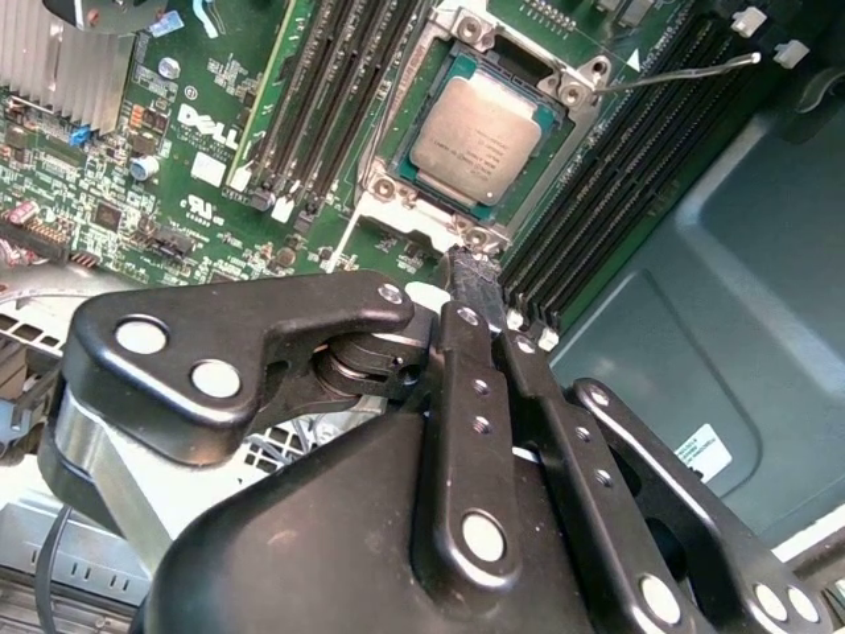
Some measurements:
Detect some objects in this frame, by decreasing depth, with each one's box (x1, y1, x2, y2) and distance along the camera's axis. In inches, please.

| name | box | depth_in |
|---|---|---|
| black memory slot | [502, 20, 702, 296] | 9.5 |
| black memory slot | [269, 0, 350, 188] | 8.2 |
| black memory slot | [522, 37, 726, 302] | 8.1 |
| black memory slot | [275, 0, 366, 178] | 8.1 |
| silver heat sink | [0, 0, 133, 133] | 7.9 |
| black memory slot | [272, 0, 356, 186] | 7.7 |
| black memory slot | [255, 0, 338, 180] | 7.7 |
| green motherboard | [0, 0, 694, 285] | 7.6 |

